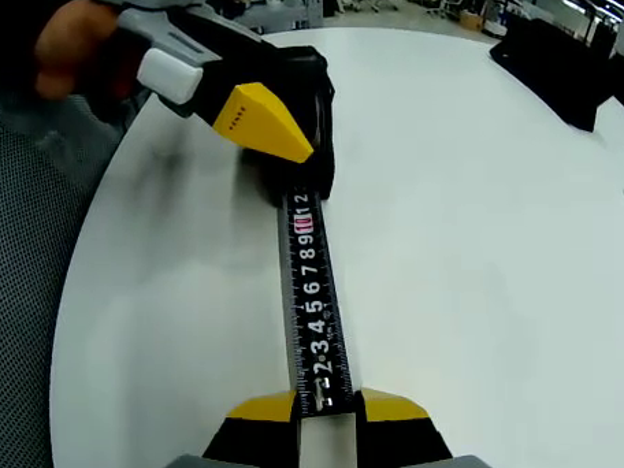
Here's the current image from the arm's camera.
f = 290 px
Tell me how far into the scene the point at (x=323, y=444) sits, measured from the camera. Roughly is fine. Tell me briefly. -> About 4 in from the camera.
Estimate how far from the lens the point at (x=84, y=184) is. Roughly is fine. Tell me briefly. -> About 9 in.
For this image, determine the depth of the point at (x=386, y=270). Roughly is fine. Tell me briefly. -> Estimated at 6 in.
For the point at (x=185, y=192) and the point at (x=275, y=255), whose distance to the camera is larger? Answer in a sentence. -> I'd go with the point at (x=185, y=192).
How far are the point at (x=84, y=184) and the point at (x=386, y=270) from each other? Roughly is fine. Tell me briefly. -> Around 12 in, point to point.
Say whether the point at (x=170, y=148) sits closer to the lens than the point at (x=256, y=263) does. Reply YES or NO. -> NO
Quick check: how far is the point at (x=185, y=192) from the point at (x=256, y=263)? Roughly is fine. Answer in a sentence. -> It's about 3 in.
